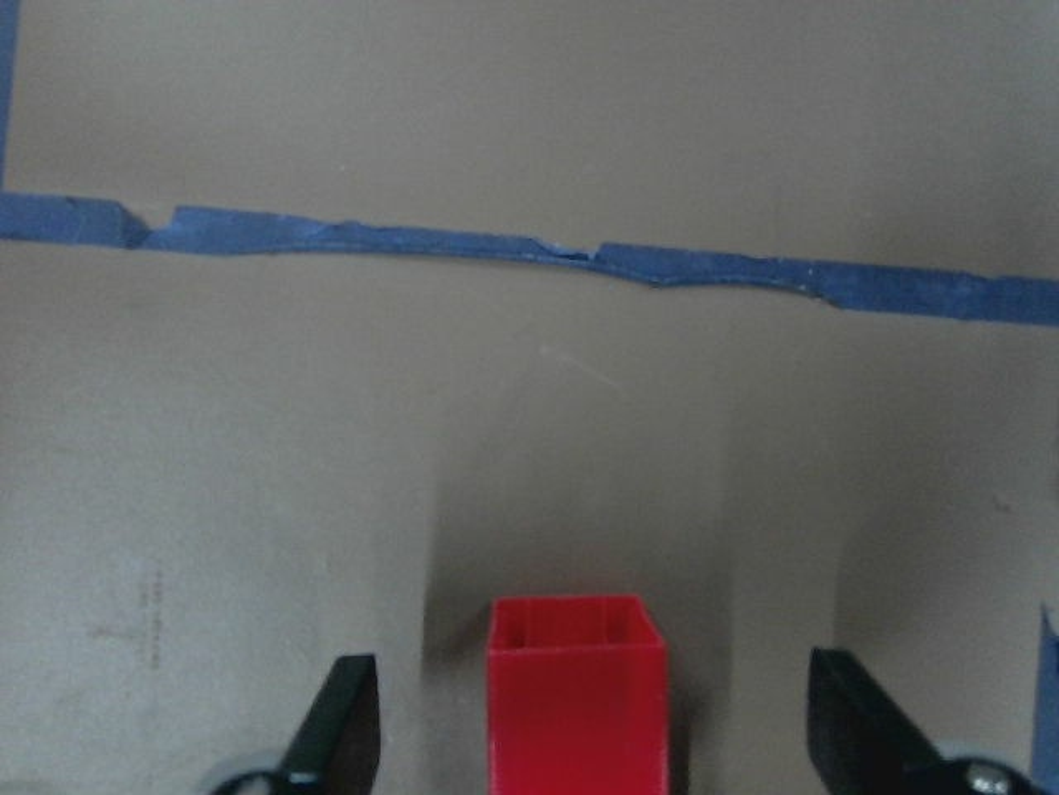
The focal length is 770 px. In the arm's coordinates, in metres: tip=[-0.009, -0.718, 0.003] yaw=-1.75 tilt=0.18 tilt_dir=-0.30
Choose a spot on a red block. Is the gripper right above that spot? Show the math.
Red block: at (579, 679)
Going straight down, the gripper lands at: (589, 674)
Gap right in the picture ≈ -0.003 m
Gap up in the picture ≈ 0.008 m
Picture right, in the arm's axes = (cos(yaw), sin(yaw)) = (cos(-1.75), sin(-1.75)) = (-0.178, -0.984)
Picture up, in the arm's axes = (-sin(yaw), cos(yaw)) = (0.984, -0.178)
Move = gap right · picture right + gap up · picture up = -0.003 · (-0.178, -0.984) + 0.008 · (0.984, -0.178) = (0.008, 0.002) m
New position = tip + move = (-0.009, -0.718) + (0.008, 0.002) = (-0.001, -0.716) m
Length of the move = √(0.008² + 0.002²) = 0.008 m
Lined up (within 0.02 m)? 0.008 < 0.02, so yes
